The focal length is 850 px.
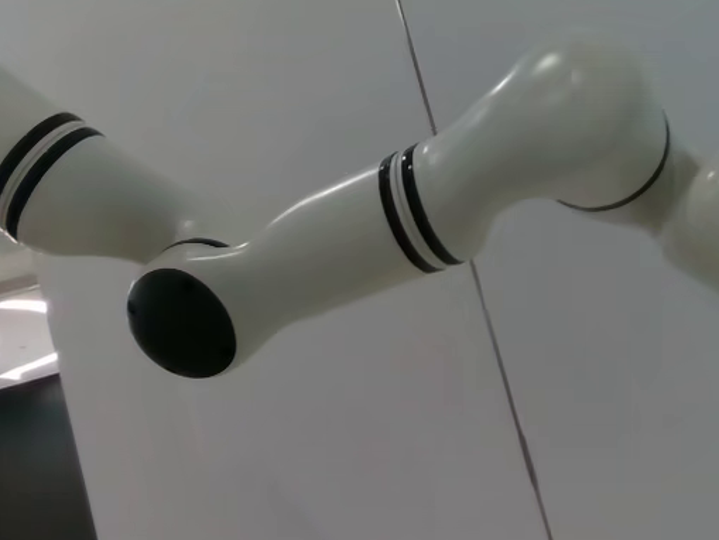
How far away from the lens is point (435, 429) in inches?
29.99

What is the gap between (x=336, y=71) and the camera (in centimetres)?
79.1

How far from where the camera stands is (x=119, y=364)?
765 millimetres

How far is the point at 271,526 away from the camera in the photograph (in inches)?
29.50

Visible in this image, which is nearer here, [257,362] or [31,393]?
[257,362]

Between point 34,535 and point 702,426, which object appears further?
point 34,535

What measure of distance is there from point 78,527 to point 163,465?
11.385ft

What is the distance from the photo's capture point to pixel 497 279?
774mm

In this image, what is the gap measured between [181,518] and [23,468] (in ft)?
11.60

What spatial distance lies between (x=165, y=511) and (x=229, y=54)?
0.41 metres

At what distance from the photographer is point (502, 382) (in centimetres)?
76.5

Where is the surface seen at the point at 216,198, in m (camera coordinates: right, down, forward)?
(-0.128, -0.064, 0.780)

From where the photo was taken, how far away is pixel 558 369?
767 mm

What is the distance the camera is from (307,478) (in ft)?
2.48

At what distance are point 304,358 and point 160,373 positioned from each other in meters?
0.13

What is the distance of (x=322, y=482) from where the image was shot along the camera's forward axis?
0.76m

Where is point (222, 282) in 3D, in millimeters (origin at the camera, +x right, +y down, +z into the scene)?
(-62, 6, 392)

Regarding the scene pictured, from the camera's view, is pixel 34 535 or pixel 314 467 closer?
pixel 314 467

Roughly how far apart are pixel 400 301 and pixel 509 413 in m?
0.14

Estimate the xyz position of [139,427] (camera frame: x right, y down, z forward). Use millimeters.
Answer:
(-192, 138, 759)

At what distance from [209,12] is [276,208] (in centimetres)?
19.0
